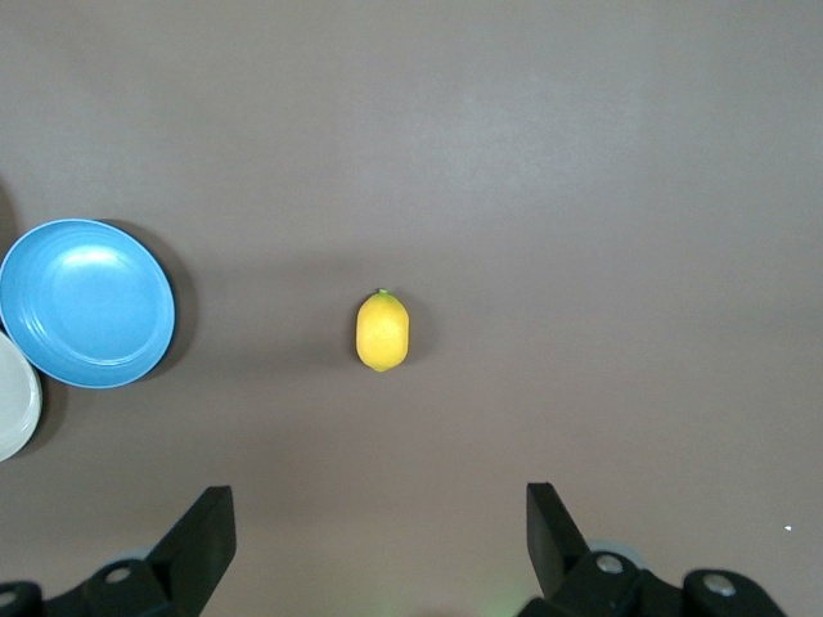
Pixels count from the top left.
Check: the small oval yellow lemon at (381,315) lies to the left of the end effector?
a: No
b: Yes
b

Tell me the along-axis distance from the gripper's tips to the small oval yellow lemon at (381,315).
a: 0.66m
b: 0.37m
b

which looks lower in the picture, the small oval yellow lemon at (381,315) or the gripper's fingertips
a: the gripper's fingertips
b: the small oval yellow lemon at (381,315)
a

